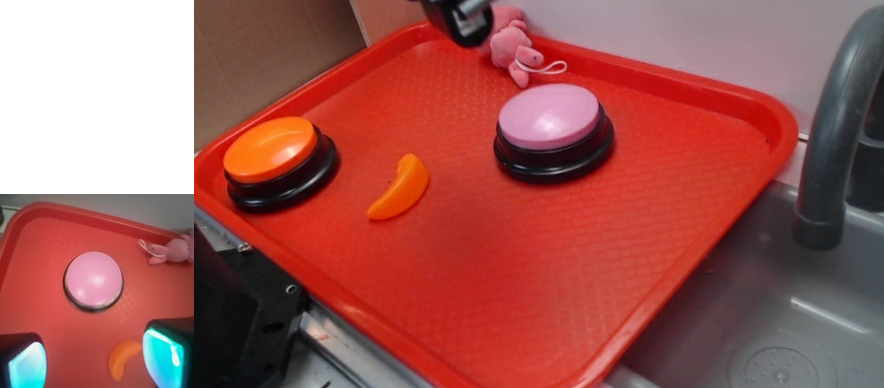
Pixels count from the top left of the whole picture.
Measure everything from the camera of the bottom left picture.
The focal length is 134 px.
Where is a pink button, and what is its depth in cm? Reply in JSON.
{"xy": [93, 280], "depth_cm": 16.7}
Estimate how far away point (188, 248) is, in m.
0.184
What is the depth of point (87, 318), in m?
0.195
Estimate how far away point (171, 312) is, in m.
0.201
